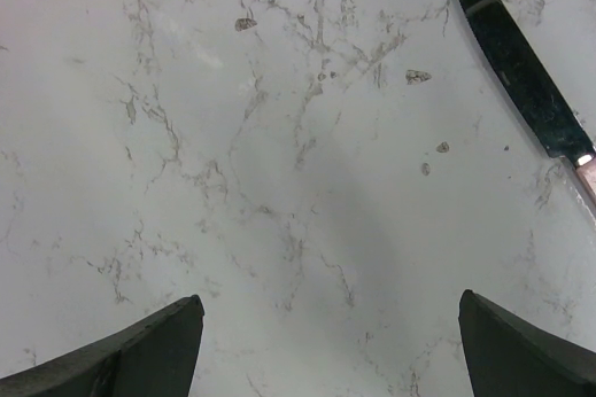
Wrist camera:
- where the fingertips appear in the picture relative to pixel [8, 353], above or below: above
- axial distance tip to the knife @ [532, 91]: 3.6 inches
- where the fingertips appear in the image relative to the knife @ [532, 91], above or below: below
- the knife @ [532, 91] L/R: right
